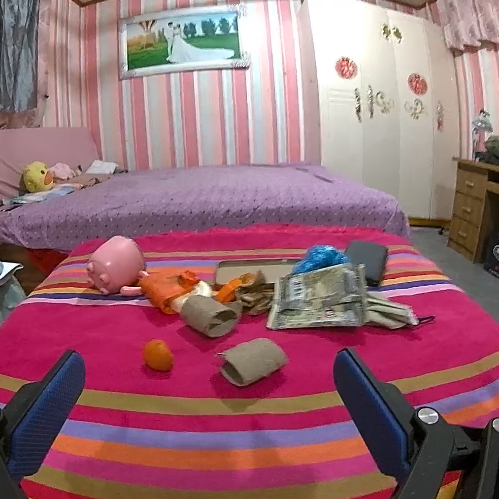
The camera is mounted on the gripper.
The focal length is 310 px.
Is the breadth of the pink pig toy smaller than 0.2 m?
Yes.

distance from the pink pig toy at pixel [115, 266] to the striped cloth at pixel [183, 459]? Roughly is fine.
Approx. 0.30 m.

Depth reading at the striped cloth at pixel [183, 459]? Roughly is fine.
Approx. 0.20 m.

